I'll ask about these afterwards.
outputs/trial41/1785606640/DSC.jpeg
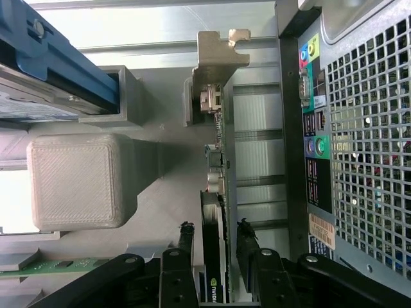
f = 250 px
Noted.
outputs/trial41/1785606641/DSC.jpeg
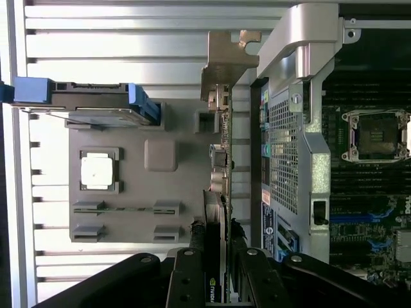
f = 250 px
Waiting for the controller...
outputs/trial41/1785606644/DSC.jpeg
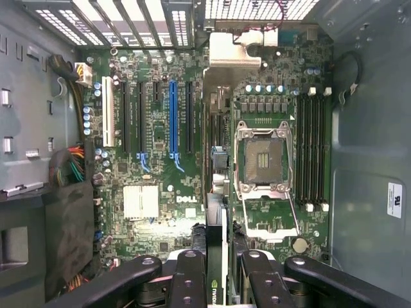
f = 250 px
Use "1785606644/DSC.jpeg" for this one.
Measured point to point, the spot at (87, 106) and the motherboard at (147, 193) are 135 mm apart.
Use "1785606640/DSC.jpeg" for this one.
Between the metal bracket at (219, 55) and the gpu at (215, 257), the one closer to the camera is the metal bracket.
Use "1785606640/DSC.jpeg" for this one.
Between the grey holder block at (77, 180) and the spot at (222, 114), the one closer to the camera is the grey holder block at (77, 180).
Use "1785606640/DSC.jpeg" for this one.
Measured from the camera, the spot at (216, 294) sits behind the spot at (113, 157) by 70 mm.
